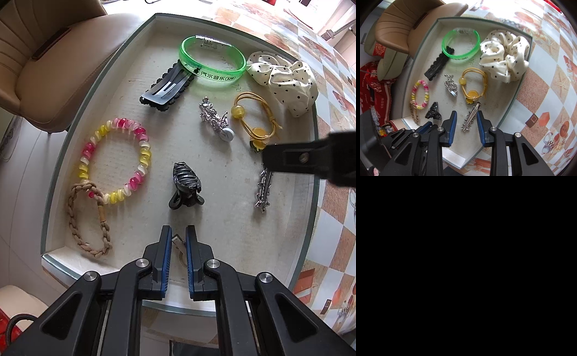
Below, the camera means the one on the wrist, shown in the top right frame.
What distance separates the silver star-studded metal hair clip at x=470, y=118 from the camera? Around 0.144m
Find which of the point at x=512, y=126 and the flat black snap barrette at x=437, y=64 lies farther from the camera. The flat black snap barrette at x=437, y=64
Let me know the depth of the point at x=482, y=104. Around 0.141m
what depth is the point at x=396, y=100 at Around 1.209m
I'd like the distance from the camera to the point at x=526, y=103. Around 0.119m
